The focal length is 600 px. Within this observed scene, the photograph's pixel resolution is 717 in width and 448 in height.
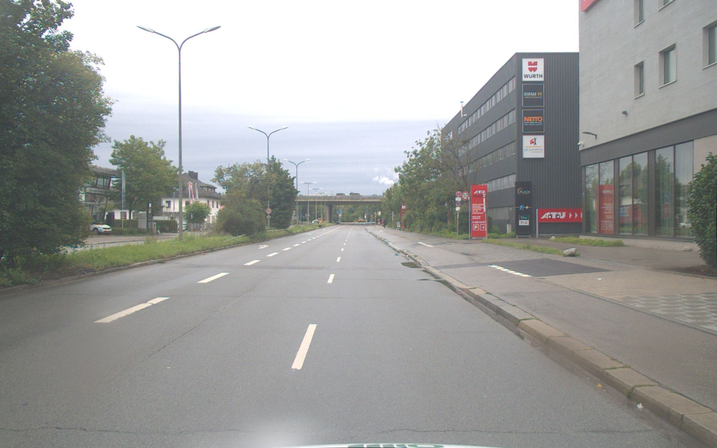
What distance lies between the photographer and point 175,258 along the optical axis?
76.9ft

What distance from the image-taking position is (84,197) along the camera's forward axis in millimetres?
15593

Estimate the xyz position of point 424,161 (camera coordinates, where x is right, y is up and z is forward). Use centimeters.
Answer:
(554, 522, 5582)

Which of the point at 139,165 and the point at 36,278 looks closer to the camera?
the point at 36,278

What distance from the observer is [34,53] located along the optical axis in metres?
12.8

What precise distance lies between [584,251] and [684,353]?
59.7 ft

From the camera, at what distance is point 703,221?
13214mm

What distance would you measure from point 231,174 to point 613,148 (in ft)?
96.4

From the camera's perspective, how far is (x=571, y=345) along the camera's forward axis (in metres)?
7.13

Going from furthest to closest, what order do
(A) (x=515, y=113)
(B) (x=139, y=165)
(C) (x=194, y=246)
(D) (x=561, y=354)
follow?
(B) (x=139, y=165) → (A) (x=515, y=113) → (C) (x=194, y=246) → (D) (x=561, y=354)

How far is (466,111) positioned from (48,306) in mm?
54049

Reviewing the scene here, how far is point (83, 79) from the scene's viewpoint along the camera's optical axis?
13388 mm

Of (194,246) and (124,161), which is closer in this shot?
(194,246)

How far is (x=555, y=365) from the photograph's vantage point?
646 centimetres

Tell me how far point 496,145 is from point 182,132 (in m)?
27.1

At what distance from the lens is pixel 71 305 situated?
1081cm

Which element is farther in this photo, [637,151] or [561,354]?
[637,151]

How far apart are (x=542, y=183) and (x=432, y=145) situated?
15.0 metres

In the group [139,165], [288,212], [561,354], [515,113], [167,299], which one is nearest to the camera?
[561,354]

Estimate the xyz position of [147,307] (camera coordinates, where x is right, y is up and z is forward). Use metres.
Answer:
(-3.83, -1.47, 10.65)

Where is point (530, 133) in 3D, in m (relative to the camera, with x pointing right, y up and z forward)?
(11.55, 5.75, 42.02)

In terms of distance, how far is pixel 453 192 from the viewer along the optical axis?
51.6 m

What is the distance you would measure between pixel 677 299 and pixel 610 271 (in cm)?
527
